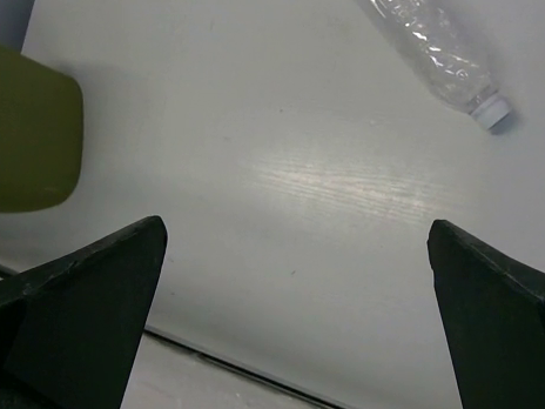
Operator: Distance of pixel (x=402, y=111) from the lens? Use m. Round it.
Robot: Its depth is about 0.45 metres.
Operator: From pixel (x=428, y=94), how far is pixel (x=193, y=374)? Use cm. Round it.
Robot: Just about 39 centimetres.
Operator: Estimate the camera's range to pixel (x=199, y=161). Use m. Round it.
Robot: Depth: 0.56 metres.
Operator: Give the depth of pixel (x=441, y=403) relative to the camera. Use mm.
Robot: Depth: 413 millimetres.
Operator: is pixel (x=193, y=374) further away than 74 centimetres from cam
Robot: no
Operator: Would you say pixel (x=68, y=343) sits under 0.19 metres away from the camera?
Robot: yes
